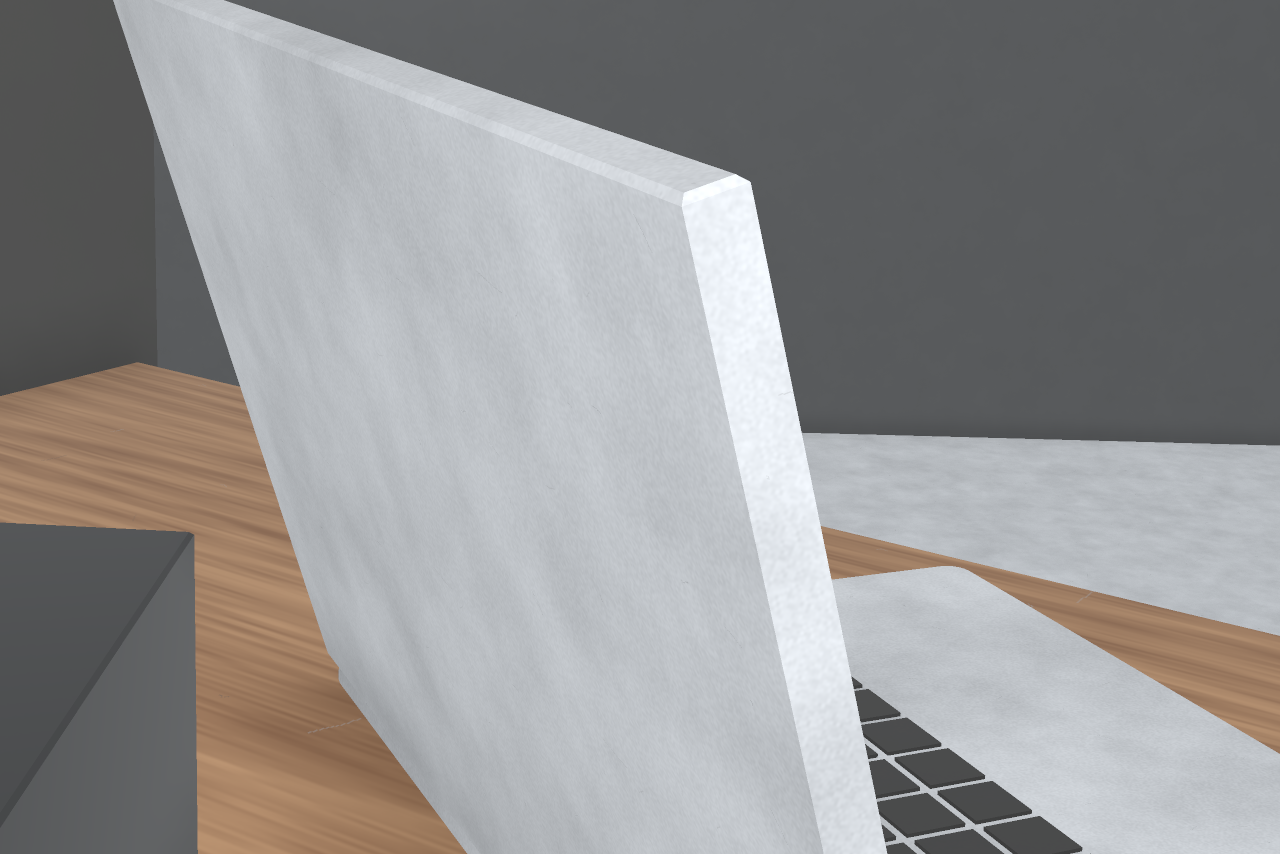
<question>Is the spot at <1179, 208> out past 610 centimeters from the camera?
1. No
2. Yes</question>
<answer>1</answer>
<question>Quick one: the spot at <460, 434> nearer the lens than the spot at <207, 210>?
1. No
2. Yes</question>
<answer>2</answer>
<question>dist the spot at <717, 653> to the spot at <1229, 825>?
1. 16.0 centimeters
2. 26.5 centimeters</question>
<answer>2</answer>
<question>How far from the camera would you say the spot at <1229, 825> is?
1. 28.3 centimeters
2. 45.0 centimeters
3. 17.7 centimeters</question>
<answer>2</answer>
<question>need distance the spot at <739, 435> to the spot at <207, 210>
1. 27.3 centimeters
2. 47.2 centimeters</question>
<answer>1</answer>
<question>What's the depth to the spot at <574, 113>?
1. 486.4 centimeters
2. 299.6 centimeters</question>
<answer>2</answer>
